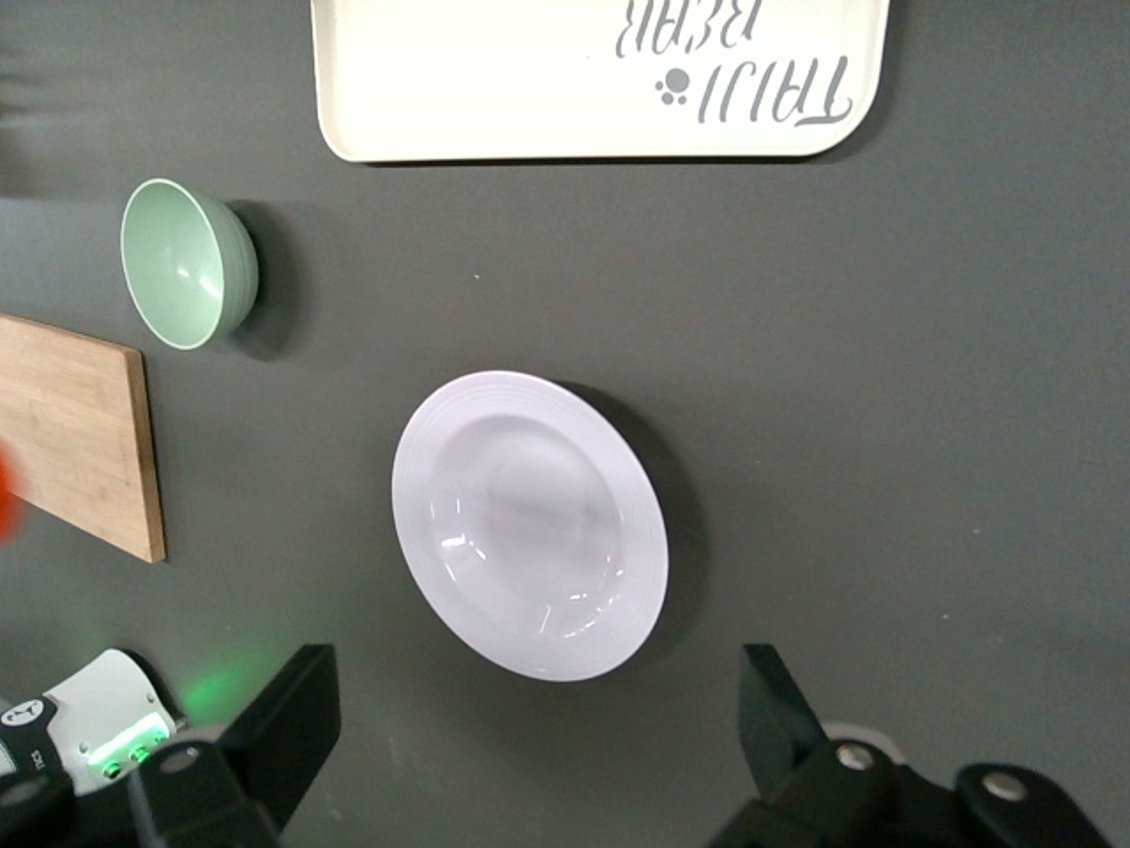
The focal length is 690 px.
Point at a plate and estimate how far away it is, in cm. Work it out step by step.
Pixel: (530, 546)
Edges: (457, 381), (603, 673)
Apparent size = √((603 − 457)² + (673 − 381)²) = 326 px
True size ≈ 21.5 cm
Depth = focal length × true size ÷ apparent size = 690 × 21.5 ÷ 326 = 45.5 cm
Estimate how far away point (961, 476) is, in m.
0.353
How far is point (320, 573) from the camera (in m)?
0.624
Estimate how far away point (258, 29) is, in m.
0.511
